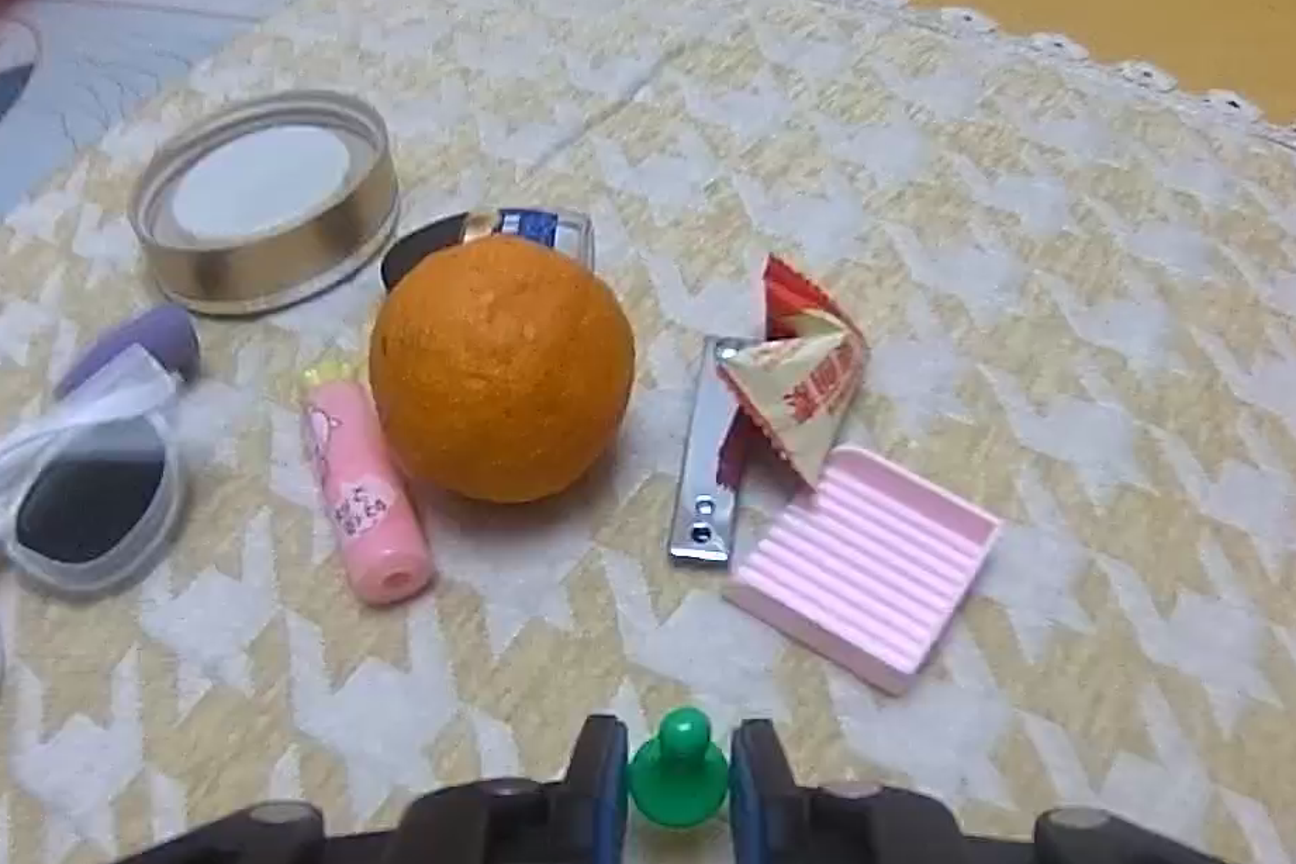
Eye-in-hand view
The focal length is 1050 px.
If this photo were rotated 90 degrees clockwise, would the orange at (504,375) end up above or below the red wrapper?
Answer:
Above.
Compared with the green pin, does the red wrapper need the focus ring turned more toward infinity?
Answer:
Yes.
In a copy of this image mirrored top-to-bottom, is the red wrapper to the left or right of the orange at (504,375)?
Answer:
Right.
